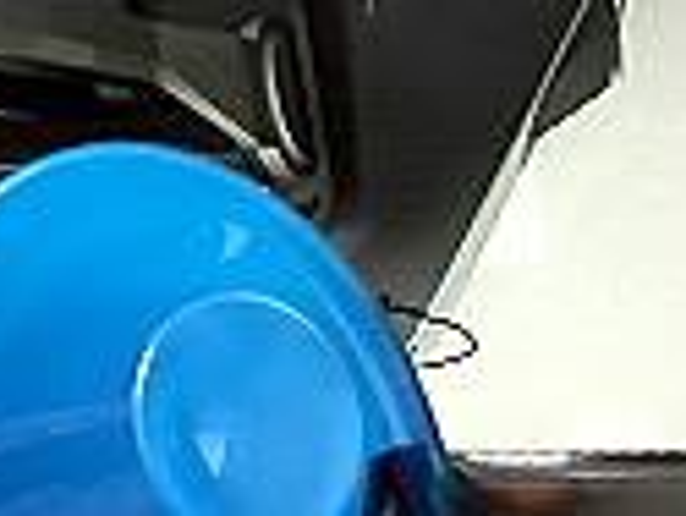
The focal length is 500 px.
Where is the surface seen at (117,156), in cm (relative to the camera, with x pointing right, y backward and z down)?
(-6.1, -13.4, -2.8)

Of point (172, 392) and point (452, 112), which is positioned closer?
point (172, 392)

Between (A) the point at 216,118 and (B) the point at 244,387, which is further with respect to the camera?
(A) the point at 216,118

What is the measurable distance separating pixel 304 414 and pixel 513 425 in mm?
670

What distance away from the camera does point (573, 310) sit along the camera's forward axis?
0.697m

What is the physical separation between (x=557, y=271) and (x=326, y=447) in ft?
2.002

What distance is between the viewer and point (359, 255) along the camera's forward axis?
0.412m

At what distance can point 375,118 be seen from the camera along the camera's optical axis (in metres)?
0.404

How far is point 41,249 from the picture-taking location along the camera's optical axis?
0.528 ft

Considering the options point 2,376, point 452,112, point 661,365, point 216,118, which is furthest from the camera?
point 661,365

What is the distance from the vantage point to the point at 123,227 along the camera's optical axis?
0.535ft

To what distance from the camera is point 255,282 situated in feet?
0.551

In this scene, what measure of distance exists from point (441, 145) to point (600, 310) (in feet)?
1.425

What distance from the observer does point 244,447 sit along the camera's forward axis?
0.585ft

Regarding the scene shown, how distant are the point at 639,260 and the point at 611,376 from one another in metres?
0.166

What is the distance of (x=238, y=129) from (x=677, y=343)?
2.112ft

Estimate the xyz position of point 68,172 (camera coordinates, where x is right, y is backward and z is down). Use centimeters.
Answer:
(-7.8, -14.0, -2.4)

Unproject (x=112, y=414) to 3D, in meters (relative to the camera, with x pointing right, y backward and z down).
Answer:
(-0.089, -0.189, 0.060)

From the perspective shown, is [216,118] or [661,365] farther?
[661,365]

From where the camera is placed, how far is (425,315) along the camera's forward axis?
0.404m

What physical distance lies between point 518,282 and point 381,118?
0.407m

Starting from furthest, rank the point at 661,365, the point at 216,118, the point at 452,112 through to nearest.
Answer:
1. the point at 661,365
2. the point at 452,112
3. the point at 216,118

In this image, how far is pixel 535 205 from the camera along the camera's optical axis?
0.686 metres
